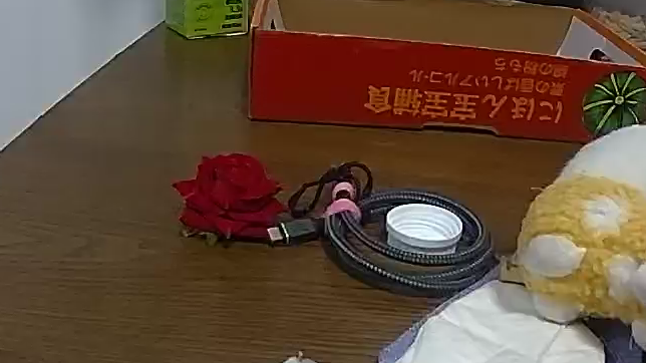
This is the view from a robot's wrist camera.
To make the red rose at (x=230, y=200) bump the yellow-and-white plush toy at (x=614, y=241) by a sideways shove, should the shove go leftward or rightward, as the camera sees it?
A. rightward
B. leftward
A
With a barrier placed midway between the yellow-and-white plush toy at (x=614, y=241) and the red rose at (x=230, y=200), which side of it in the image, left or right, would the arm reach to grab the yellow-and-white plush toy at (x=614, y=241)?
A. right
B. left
A
